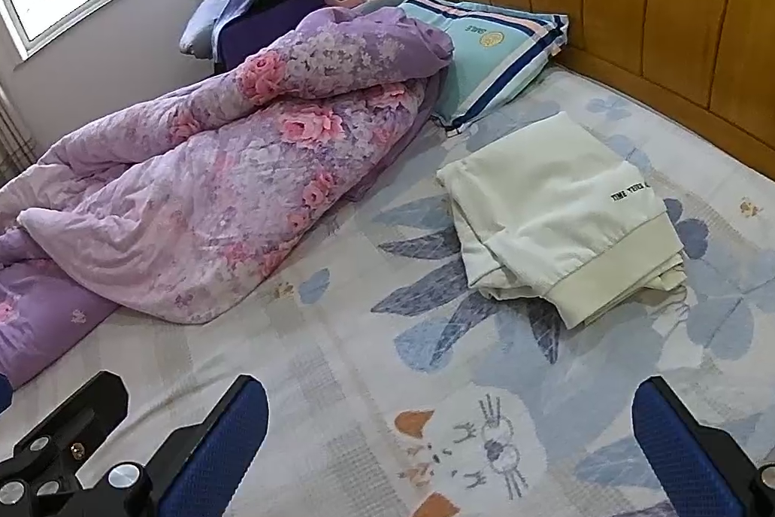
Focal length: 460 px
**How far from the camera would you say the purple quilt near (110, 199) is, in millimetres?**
971 millimetres

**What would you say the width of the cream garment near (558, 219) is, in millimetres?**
392 millimetres

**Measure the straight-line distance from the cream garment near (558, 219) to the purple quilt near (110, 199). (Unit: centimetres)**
111.8 centimetres

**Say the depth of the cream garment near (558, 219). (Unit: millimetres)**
827 millimetres

